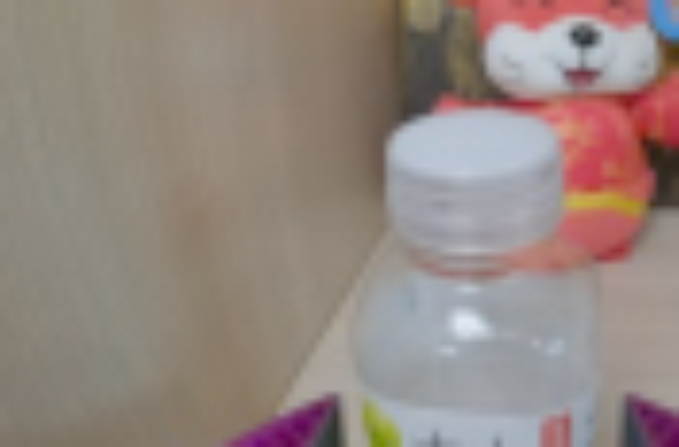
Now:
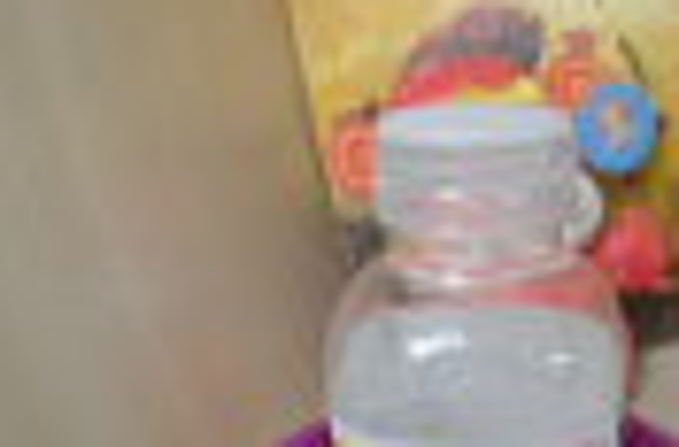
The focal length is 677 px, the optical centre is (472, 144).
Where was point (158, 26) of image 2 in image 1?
out of view
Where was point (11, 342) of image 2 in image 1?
[166, 33]
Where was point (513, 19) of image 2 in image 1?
out of view
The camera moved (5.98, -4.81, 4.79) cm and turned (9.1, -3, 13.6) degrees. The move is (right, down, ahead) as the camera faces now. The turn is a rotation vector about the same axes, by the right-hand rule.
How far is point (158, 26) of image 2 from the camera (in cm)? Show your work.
In image 1: out of view, so can't triangulate
Estimated depth ~ 32.1 cm
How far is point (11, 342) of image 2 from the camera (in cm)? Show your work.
In image 1: (166, 33)
Lens distortion: too large to triangulate
Estimated depth ~ 19.0 cm
